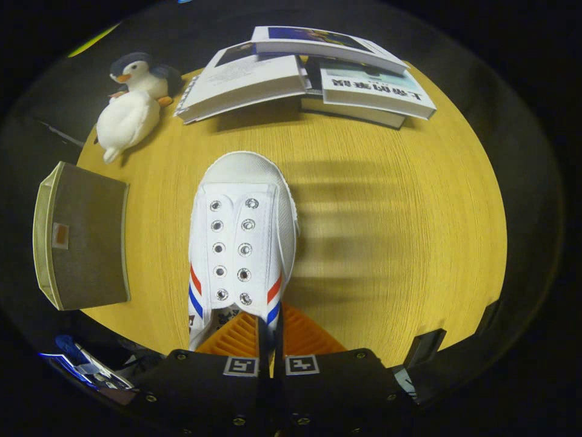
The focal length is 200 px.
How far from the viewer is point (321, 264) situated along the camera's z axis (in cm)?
24.2

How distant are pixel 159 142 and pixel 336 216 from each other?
14.91 inches

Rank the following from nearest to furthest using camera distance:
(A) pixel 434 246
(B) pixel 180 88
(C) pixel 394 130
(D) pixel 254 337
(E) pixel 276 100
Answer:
(D) pixel 254 337 < (A) pixel 434 246 < (C) pixel 394 130 < (E) pixel 276 100 < (B) pixel 180 88

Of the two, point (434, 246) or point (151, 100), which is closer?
point (434, 246)

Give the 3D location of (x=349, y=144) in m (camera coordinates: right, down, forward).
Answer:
(0.086, -0.121, 0.261)

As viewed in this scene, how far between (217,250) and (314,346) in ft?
0.29

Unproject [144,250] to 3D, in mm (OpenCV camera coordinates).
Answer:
(-263, 65, 284)

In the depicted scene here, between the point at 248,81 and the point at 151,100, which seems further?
the point at 151,100

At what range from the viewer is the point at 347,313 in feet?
0.74

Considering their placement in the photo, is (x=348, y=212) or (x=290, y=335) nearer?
(x=290, y=335)

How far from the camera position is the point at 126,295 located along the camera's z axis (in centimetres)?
26.4

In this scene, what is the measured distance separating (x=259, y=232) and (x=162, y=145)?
14.14 inches

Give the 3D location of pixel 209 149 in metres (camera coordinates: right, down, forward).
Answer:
(-0.133, -0.134, 0.294)

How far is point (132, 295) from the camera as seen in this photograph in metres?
0.28

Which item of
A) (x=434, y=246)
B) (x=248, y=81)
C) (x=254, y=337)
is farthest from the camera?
(x=434, y=246)

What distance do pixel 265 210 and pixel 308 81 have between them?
22.7 cm

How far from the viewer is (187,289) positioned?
262 mm

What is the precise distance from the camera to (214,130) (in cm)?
30.0

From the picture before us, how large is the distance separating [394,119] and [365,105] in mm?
53

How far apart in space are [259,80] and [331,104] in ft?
0.39

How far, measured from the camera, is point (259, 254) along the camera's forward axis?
0.12m

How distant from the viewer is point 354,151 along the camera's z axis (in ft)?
0.85

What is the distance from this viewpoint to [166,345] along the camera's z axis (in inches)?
9.86
